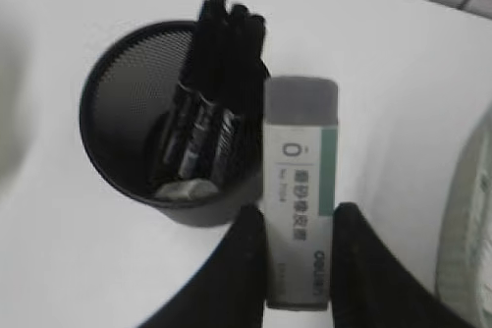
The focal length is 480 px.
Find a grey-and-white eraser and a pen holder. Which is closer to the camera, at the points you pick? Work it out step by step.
Grey-and-white eraser: pixel (300, 104), depth: about 10.3 cm
Pen holder: pixel (132, 82), depth: about 24.1 cm
Depths: 10.3 < 24.1
Answer: grey-and-white eraser
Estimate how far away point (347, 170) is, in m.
0.302
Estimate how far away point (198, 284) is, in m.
0.083
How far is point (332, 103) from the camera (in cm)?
10.4
